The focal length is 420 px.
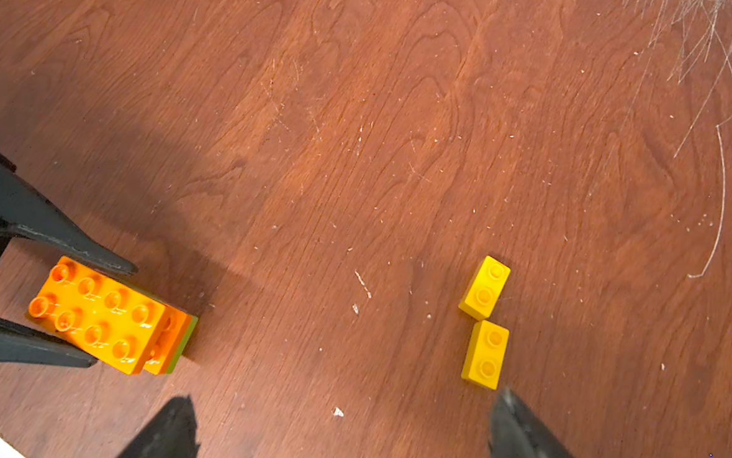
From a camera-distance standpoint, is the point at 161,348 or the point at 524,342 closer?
the point at 161,348

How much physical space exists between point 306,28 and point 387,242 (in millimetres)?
181

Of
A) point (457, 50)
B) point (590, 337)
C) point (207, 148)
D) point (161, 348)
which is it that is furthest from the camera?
point (457, 50)

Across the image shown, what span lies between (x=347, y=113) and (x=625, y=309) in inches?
8.72

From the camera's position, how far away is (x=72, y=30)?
0.323 metres

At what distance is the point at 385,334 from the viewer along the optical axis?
26.8 centimetres

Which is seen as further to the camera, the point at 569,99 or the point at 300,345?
the point at 569,99

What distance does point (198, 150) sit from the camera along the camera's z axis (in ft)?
0.971

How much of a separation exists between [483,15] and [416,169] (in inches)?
5.83

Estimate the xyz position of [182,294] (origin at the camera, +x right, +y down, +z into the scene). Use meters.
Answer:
(-0.118, 0.038, 0.268)

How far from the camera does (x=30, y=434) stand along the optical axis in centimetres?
24.4

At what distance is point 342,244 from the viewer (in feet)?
0.924

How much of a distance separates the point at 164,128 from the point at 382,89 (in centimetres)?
16.7

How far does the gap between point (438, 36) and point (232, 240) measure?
222mm

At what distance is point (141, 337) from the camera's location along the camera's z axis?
20.4cm

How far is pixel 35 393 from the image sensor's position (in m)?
0.250

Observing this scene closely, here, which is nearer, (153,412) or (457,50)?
(153,412)

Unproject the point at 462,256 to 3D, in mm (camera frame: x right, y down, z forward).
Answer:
(63, 15, 283)

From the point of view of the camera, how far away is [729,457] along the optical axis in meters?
0.260

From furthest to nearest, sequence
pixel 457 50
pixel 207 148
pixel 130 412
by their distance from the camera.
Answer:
pixel 457 50 > pixel 207 148 > pixel 130 412

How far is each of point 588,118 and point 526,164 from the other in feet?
0.211

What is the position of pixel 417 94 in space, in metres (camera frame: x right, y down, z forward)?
(0.039, -0.098, 0.316)

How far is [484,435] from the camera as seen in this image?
0.838 feet
